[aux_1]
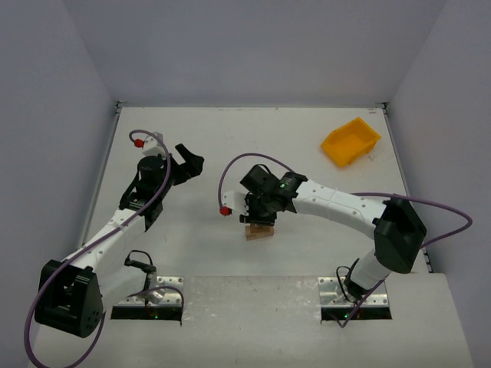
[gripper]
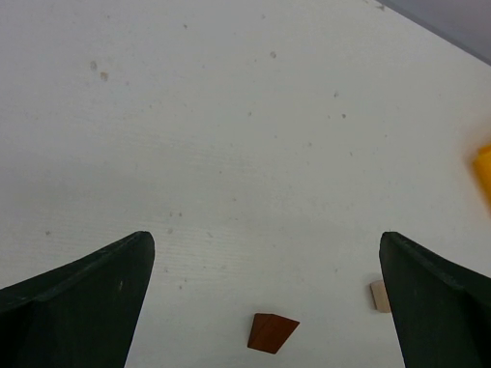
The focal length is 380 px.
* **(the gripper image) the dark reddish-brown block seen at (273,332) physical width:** 0.03m
